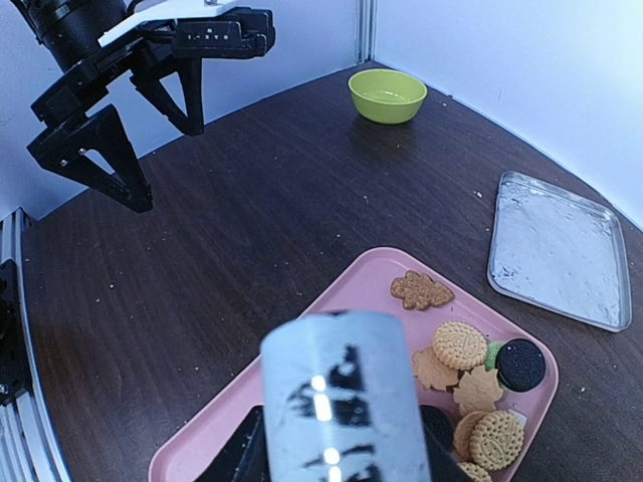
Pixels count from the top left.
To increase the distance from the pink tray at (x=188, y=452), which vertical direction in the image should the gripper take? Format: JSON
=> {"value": "up"}
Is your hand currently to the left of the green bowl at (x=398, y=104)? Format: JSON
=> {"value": true}
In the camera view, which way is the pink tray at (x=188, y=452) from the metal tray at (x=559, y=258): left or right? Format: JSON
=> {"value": "left"}
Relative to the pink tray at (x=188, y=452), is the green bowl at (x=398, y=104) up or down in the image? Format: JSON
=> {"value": "up"}
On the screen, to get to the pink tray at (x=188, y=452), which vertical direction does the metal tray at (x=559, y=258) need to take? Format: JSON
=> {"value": "down"}
